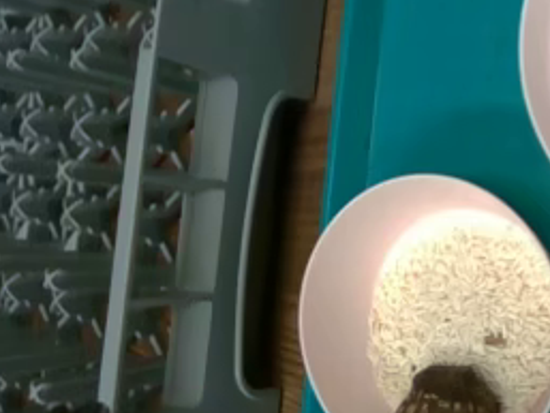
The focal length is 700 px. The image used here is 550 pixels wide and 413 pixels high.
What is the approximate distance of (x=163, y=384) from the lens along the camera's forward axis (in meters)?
0.333

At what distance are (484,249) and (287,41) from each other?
14.6cm

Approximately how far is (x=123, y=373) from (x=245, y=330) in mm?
65

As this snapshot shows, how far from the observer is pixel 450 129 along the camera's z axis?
31.7 cm

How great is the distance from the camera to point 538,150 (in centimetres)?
28.9

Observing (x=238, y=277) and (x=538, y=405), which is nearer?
(x=538, y=405)

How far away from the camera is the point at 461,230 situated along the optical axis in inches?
11.49

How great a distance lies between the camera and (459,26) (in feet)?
1.042

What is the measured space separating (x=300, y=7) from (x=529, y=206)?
0.156 metres

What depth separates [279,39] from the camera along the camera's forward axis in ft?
1.142

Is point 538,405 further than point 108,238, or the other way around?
point 108,238

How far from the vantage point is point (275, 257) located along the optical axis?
383 mm

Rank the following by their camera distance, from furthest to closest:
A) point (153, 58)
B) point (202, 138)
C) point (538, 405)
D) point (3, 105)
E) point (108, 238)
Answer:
point (3, 105), point (108, 238), point (202, 138), point (153, 58), point (538, 405)

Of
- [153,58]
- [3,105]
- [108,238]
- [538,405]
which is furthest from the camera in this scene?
[3,105]

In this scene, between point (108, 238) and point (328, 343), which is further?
point (108, 238)

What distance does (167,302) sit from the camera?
0.322 m

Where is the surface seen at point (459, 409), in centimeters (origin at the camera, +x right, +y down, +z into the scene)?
(7.3, 8.1, 27.1)

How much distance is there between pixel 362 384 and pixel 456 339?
4.7 centimetres

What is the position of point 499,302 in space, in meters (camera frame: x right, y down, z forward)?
(0.094, 0.041, 0.282)

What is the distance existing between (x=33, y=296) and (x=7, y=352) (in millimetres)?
38

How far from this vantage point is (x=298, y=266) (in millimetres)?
374

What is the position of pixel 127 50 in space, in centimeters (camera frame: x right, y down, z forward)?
(-8.5, -9.4, 43.7)

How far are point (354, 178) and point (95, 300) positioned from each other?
0.193 metres
